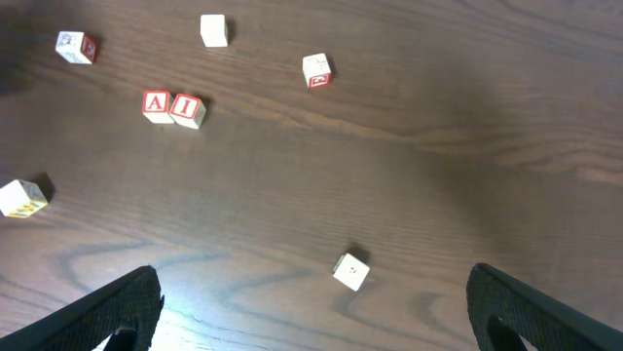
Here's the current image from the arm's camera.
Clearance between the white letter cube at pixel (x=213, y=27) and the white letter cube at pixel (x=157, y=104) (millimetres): 90
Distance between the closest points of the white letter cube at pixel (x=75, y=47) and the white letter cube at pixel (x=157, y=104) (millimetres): 104
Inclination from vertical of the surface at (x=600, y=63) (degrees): 90
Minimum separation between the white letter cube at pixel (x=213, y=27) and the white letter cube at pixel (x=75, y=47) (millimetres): 146
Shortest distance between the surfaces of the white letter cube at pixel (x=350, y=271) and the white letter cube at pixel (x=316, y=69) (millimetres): 225
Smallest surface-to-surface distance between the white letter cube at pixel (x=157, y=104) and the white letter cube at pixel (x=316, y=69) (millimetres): 171
